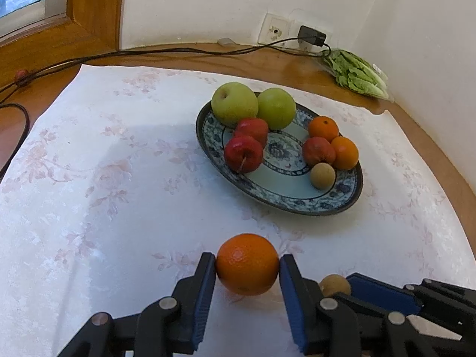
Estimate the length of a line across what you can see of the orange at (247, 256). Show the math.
True size ≈ 3.3 cm
Edge pixels: (247, 233), (247, 295)
Size in pixels = 295 - 233 = 62 px
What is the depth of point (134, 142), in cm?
18.5
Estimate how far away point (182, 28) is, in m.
0.361
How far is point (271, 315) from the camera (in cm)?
13.3
